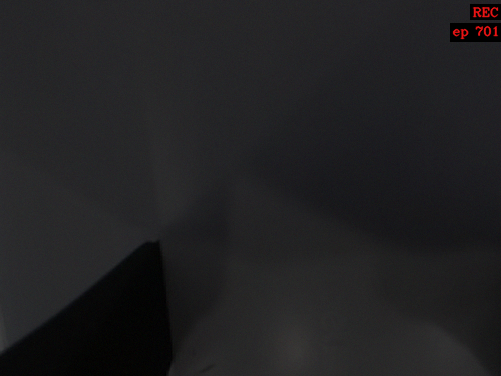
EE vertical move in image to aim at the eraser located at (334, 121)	up
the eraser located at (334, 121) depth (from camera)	0.103 m
